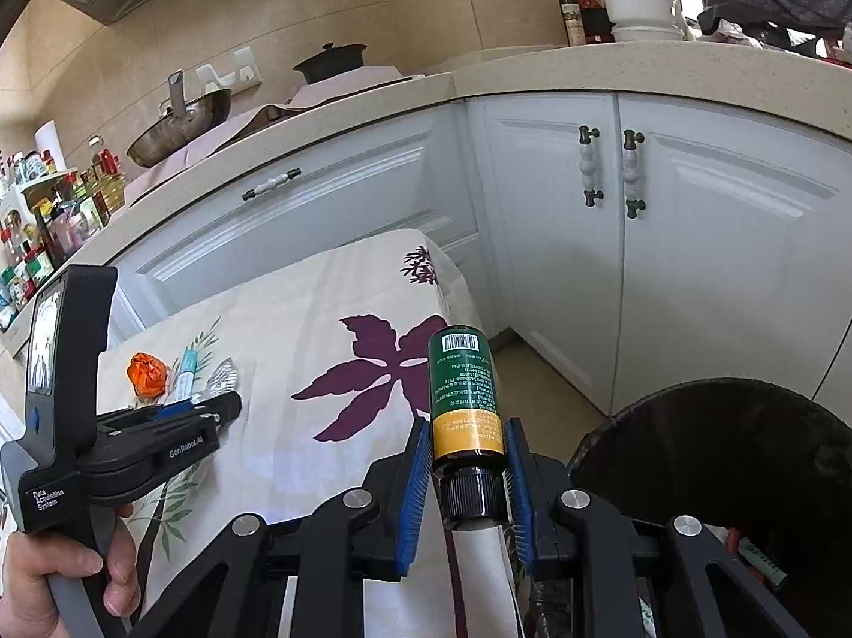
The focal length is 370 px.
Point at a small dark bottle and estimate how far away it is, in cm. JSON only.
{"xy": [468, 431], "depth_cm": 10.7}
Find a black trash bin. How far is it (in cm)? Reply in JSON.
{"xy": [748, 455], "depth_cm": 24.0}
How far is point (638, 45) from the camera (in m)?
0.265
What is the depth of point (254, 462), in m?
0.181
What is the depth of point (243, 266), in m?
0.616
